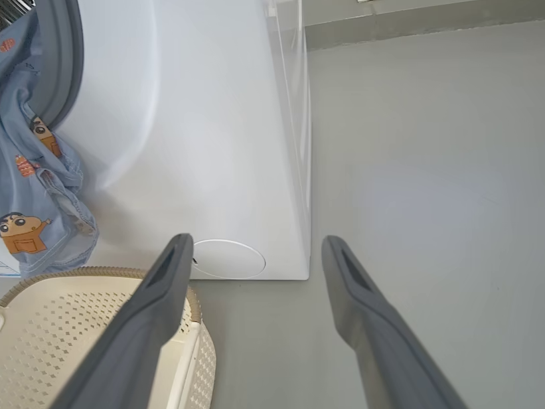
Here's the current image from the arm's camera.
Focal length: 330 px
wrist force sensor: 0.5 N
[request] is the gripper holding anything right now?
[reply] no, there's nothing between its fingers.
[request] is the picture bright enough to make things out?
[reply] yes, it's well lit and easy to see.
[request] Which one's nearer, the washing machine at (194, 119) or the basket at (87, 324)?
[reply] The washing machine.
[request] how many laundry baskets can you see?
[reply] just one
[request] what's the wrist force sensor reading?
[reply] it's reading 0.5 N.
